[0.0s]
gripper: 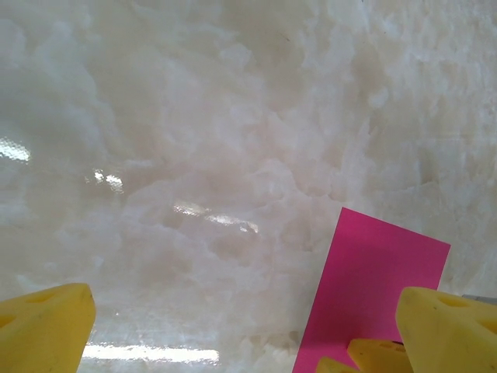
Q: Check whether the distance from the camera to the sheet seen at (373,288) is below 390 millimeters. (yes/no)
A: yes
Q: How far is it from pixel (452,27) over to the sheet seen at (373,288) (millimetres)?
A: 256
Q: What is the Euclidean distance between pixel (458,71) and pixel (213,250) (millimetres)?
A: 300
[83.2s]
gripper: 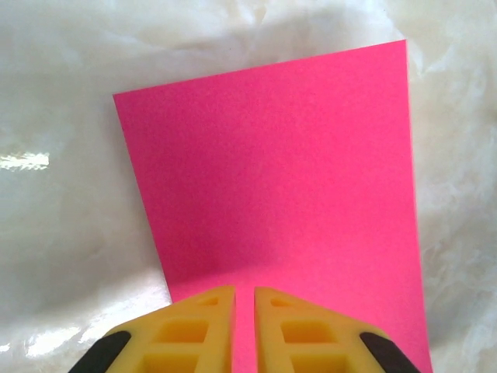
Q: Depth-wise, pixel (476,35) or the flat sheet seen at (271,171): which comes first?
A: flat sheet seen at (271,171)
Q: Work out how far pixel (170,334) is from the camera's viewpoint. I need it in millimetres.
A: 72
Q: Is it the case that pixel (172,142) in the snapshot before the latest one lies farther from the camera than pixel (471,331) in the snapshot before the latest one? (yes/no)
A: yes
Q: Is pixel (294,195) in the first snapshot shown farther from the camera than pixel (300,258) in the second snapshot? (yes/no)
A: yes
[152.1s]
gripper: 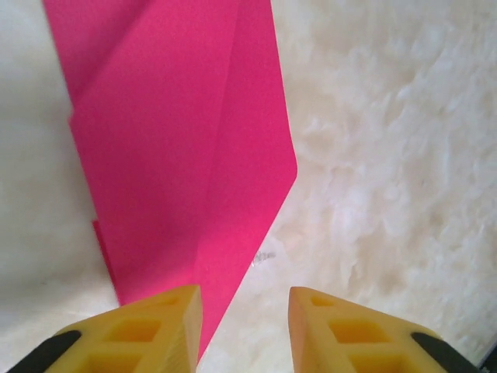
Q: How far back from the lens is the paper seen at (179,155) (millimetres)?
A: 126
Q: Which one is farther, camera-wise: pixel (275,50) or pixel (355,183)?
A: pixel (355,183)
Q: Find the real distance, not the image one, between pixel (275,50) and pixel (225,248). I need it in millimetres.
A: 97
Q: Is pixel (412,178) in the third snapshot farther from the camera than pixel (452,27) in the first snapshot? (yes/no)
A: no
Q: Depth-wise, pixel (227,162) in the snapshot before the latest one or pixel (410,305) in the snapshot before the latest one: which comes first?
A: pixel (227,162) in the snapshot before the latest one
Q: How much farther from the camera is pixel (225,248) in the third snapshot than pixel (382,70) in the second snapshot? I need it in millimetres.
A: 51
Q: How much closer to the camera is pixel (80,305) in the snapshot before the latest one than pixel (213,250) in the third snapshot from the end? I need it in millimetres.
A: 94
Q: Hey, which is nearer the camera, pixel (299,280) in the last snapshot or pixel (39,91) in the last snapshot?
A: pixel (39,91) in the last snapshot
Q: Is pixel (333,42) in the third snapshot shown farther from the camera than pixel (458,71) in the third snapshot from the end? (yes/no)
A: no
